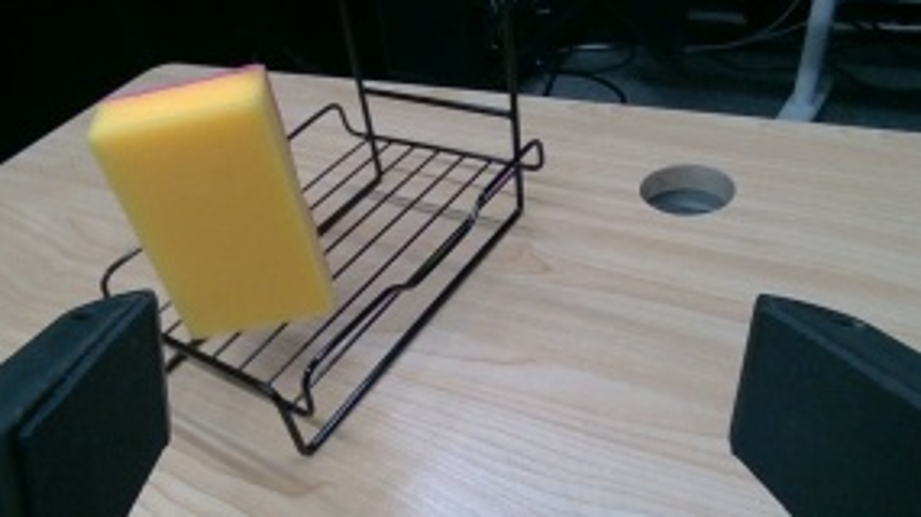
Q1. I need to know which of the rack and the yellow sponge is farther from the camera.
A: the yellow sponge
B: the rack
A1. B

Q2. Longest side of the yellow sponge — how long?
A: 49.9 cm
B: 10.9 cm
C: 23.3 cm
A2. B

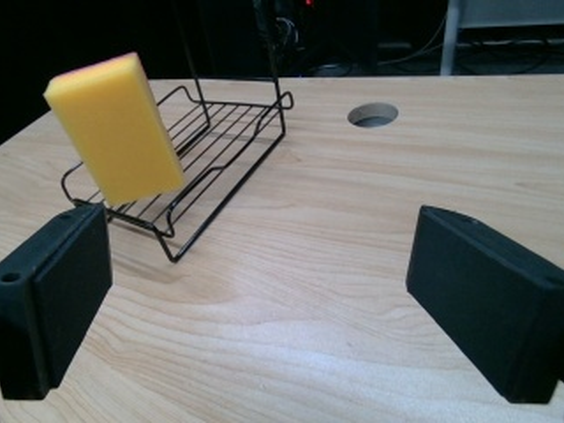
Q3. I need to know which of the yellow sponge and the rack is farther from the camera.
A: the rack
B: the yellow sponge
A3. A

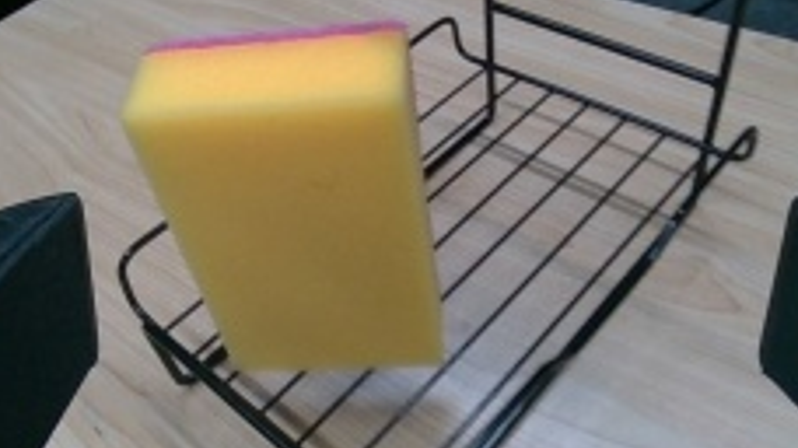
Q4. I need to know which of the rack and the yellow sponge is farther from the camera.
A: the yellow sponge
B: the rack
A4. B

